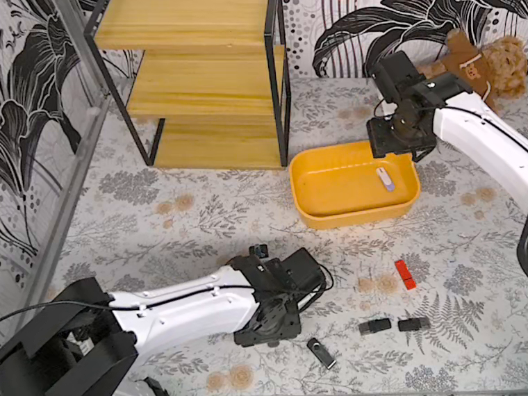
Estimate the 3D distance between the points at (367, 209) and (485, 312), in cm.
27.0
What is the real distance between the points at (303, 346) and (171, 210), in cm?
37.6
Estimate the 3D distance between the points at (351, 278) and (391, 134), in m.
0.28
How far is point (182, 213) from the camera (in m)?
1.01
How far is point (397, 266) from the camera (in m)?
0.93
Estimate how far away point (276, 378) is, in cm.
81.6
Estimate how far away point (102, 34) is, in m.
0.84
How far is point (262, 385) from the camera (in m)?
0.81
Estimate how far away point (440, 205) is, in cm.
101.7
